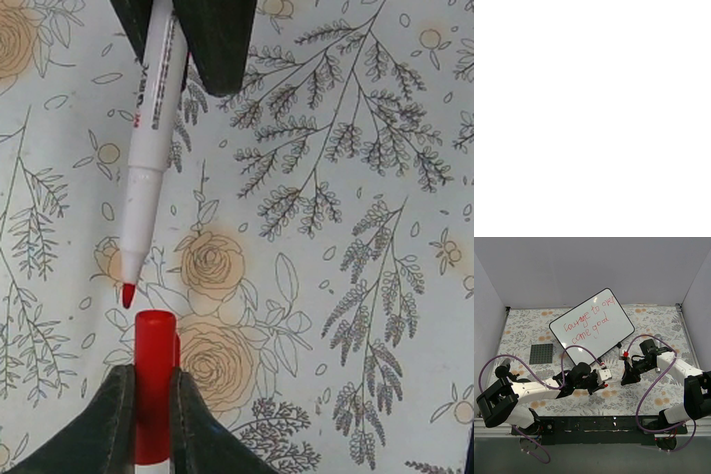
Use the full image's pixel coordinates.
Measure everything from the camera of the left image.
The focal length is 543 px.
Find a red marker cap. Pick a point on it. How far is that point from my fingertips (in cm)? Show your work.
Where the fingertips would meet: at (153, 381), depth ≈ 14.9 cm
Red marker cap: at (153, 381), depth ≈ 14.0 cm
Forward = object depth − fingertip depth = 14.0 − 14.9 = -0.9 cm
Right of the fingertips ≈ 0.0 cm
Down from the fingertips ≈ -0.1 cm
Distance = √(forward² + right² + down²) = √((-0.9)² + 0.0² + (-0.1)²) = 0.9 cm
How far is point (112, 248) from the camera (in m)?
0.22
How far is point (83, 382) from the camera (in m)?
0.22
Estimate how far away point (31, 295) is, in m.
0.22
